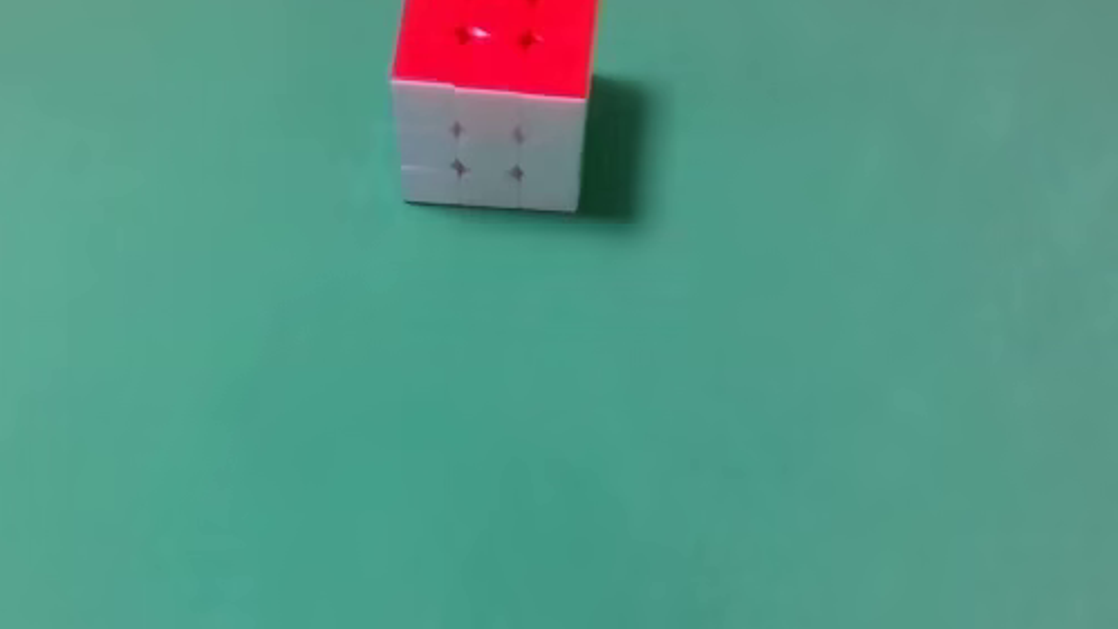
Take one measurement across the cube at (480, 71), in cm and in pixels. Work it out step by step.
Physical span: about 5.5 cm
Endpoints: (393, 63), (589, 83)
Span in pixels = sqrt((589 - 393)^2 + (83 - 63)^2) = 197 px
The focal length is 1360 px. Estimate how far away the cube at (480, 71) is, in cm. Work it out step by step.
Distance = focal length * physical span / span in pixels = 1360 * 5.5 / 197 = 38.0 cm
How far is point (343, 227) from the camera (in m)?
0.432
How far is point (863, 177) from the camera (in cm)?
43.0
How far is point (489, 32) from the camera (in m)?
0.389
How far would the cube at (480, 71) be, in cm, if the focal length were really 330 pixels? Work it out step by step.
Distance = focal length * physical span / span in pixels = 330 * 5.5 / 197 = 9.2 cm
